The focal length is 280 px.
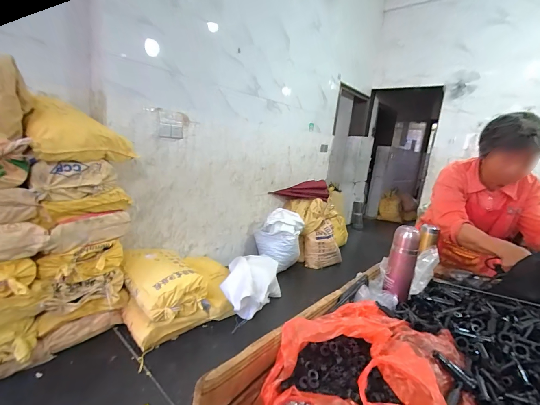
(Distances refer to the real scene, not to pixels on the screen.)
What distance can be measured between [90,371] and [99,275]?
1.527ft

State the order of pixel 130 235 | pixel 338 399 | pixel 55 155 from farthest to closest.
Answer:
pixel 130 235 → pixel 55 155 → pixel 338 399

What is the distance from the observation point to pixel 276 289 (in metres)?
2.19

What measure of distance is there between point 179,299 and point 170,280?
0.424 feet

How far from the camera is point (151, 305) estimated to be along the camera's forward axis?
1.54 metres

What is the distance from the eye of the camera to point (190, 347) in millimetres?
1593

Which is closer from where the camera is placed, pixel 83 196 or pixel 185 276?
pixel 83 196

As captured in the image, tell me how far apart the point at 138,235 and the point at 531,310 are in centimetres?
200.3

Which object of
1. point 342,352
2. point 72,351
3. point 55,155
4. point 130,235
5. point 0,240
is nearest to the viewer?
point 342,352

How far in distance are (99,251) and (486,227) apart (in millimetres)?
1841

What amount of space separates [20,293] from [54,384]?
0.48 m

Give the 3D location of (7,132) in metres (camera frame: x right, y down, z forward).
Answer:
(-1.122, -0.298, 1.192)

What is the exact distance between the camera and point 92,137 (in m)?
1.35

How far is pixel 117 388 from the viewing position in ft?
4.30

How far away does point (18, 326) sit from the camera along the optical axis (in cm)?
126.2

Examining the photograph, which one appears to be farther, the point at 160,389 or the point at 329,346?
the point at 160,389

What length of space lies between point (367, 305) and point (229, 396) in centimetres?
33.5

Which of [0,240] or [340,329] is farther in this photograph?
[0,240]

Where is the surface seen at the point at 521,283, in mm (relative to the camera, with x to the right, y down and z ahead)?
(605, 195, 672)

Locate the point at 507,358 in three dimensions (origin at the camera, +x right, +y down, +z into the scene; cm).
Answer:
(41.1, 26.9, 48.3)

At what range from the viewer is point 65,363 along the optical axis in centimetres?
139.5

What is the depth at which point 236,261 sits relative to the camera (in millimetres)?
2193

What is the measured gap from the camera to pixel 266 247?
105.39 inches
